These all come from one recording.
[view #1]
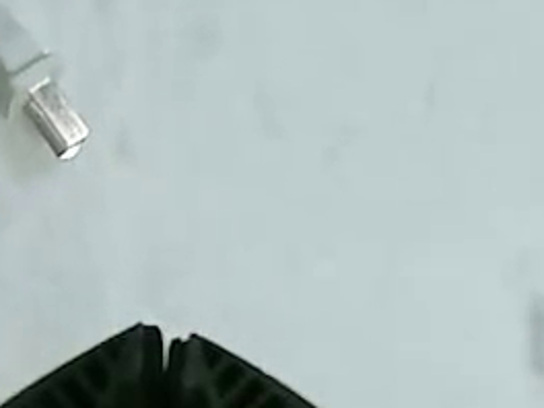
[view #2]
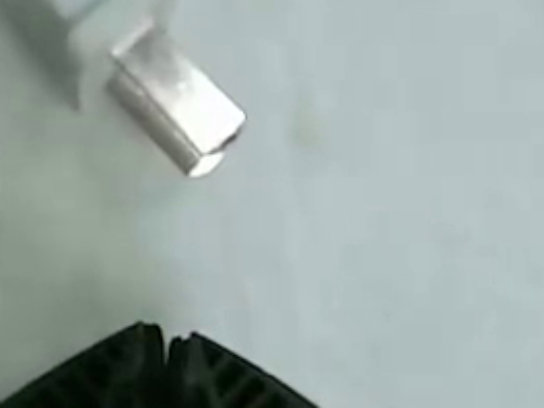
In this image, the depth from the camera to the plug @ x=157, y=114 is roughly 102 mm.
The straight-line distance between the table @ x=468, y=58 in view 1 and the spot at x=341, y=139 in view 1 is 38 mm.
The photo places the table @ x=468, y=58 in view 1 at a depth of 240 mm.
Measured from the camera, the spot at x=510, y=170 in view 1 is 247 mm away.
